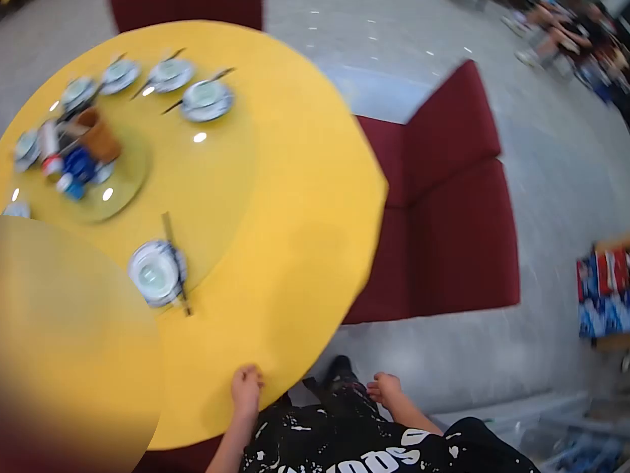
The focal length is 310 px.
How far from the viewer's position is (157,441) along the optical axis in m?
0.633

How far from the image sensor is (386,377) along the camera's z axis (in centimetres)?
69.9

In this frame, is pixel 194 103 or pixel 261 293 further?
pixel 194 103

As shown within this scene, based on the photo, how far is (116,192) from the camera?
366.7 centimetres

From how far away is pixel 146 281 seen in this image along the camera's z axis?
637 mm

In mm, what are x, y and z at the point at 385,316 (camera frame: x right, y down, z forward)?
(255, 284, 1075)

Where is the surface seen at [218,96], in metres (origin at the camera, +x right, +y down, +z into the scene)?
(-0.275, -0.409, 0.806)

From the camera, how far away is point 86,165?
700mm

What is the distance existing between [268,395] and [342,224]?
475 millimetres

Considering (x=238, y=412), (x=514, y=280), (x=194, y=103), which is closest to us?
(x=238, y=412)

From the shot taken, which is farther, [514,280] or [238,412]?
[514,280]

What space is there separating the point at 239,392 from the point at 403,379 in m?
1.198

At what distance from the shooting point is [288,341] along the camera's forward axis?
0.714 meters

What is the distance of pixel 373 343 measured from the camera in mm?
1546

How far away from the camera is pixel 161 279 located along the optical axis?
64.3 cm

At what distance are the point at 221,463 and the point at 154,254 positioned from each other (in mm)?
490

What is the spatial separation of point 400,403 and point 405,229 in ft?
2.180

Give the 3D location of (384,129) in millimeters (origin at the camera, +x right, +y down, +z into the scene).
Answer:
(329, -503, 1382)

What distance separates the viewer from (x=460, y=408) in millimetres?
1492

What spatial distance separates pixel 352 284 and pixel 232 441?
473mm

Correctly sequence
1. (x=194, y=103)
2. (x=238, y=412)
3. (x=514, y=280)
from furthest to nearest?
(x=194, y=103), (x=514, y=280), (x=238, y=412)

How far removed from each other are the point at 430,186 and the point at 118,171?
986mm
